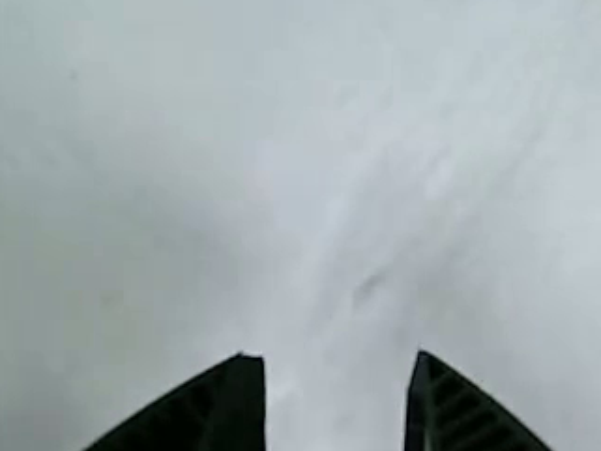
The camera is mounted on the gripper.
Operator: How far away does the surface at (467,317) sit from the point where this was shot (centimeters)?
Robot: Its depth is about 19.5 centimeters.
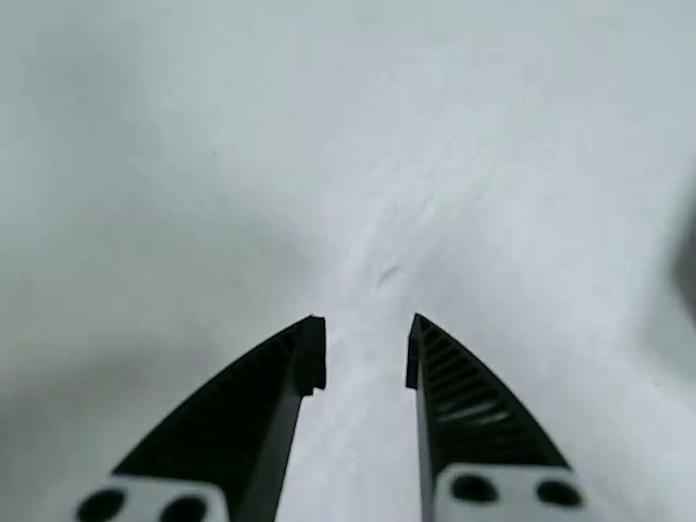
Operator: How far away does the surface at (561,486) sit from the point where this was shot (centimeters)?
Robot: Its depth is about 7.4 centimeters.
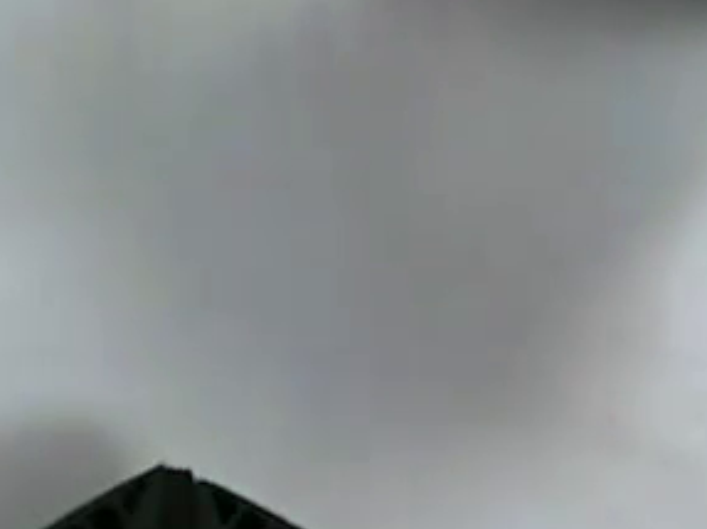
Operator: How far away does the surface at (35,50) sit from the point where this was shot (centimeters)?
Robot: Its depth is about 15.4 centimeters.
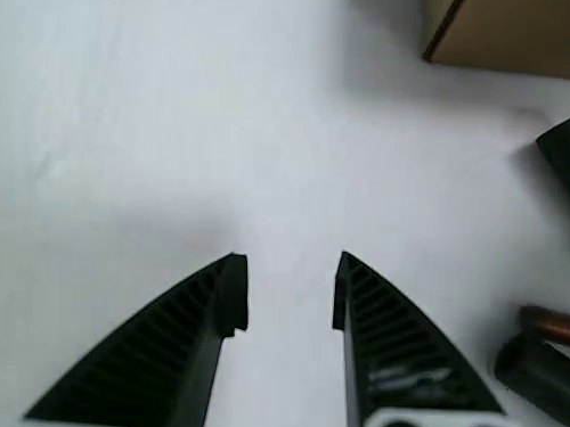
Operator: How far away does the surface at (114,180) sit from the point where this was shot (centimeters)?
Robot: Its depth is about 17.9 centimeters.
